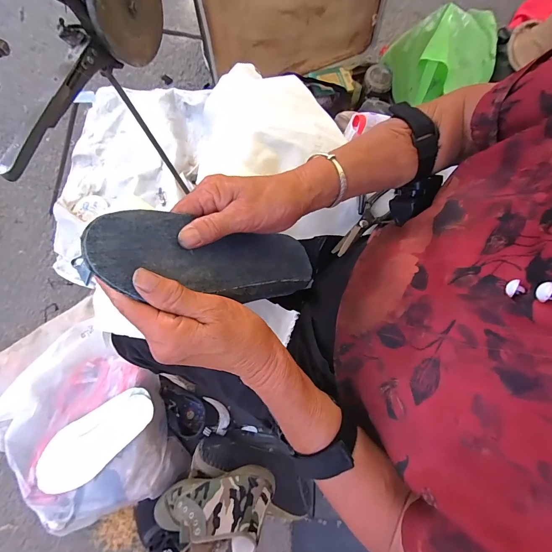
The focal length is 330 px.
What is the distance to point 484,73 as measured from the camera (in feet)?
2.786

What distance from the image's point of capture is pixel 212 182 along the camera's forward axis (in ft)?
0.918

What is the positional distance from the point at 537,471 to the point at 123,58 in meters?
0.773

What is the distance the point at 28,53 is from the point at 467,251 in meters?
1.704

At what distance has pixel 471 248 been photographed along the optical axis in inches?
9.75

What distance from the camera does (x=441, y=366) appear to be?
0.226 m

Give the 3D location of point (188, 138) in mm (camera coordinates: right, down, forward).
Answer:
(-273, -427, 1016)

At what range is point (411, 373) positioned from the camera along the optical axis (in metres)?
0.244

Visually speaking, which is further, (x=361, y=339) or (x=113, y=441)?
(x=113, y=441)

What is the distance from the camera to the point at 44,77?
1.176 m

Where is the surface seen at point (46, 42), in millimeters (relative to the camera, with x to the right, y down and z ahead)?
(-867, -881, 1236)

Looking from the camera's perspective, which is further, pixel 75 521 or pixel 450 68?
pixel 450 68

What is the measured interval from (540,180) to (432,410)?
18.1cm

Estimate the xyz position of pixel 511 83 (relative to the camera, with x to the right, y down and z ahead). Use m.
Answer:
(0.210, -0.171, 0.291)

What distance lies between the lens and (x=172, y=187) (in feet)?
3.189

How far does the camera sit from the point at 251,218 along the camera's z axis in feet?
0.912

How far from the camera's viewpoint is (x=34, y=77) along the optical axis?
119.4 cm

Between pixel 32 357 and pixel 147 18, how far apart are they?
79.0 centimetres

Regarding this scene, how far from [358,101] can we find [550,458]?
104.1cm

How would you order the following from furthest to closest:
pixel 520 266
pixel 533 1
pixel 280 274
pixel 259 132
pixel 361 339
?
pixel 533 1 > pixel 259 132 > pixel 280 274 > pixel 361 339 > pixel 520 266

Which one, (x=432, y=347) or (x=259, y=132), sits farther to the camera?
(x=259, y=132)

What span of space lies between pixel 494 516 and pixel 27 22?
193.2 cm

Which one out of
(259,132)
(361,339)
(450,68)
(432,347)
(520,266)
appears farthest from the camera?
(450,68)
